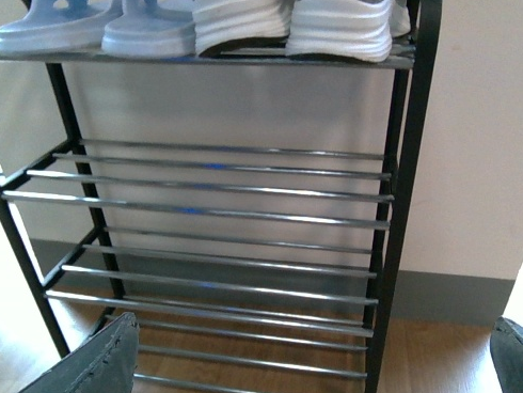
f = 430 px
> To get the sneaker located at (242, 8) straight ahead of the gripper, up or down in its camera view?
I'd say up.
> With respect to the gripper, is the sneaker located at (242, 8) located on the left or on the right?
Confirmed: left.
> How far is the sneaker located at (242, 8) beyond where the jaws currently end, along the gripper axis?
0.345 m in the pointing direction.
